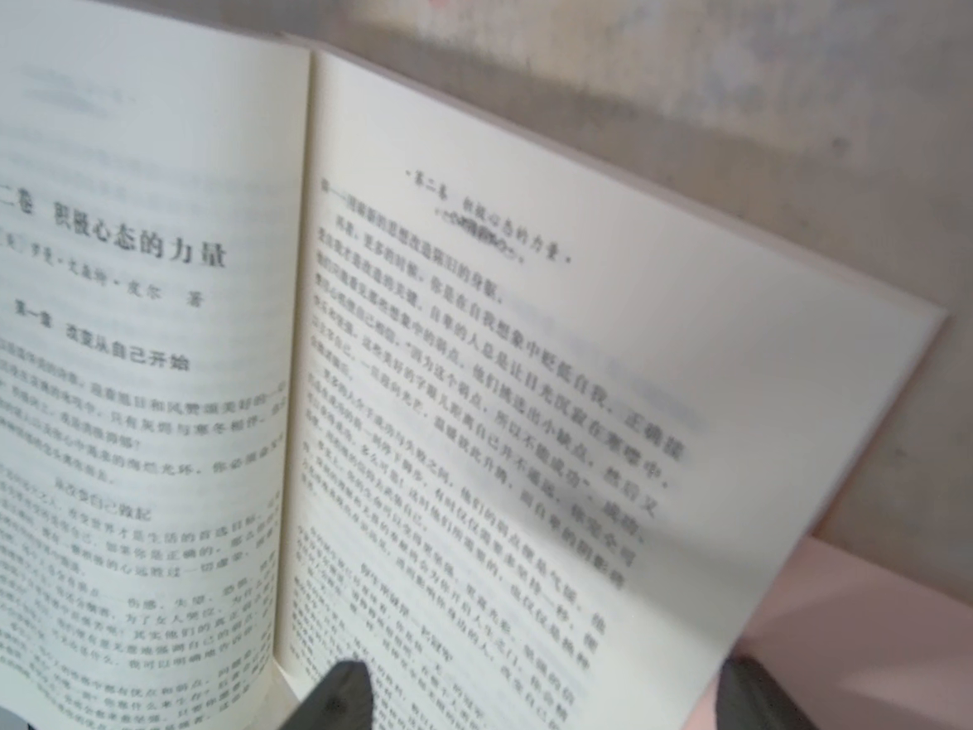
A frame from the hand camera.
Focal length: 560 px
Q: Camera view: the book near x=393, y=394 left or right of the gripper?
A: left
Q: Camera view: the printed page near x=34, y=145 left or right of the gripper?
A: left
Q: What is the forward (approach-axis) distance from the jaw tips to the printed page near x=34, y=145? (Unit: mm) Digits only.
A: 58
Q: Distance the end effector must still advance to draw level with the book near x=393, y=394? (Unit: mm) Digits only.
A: 52
